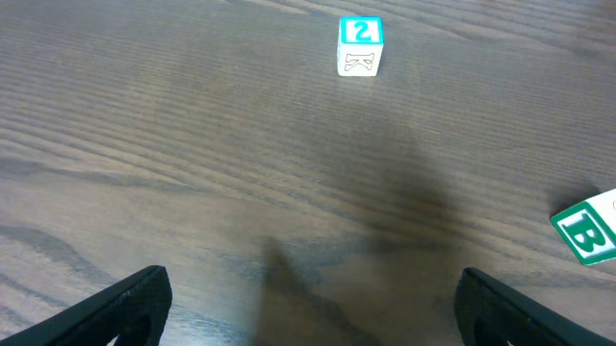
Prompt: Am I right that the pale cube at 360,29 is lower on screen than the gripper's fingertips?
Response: no

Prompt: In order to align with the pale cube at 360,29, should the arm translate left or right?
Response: right

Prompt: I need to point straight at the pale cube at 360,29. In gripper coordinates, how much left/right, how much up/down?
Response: 3.5 cm right; 6.7 cm up

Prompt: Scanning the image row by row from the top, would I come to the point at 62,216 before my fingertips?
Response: yes

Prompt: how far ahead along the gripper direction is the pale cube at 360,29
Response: 17.0 cm

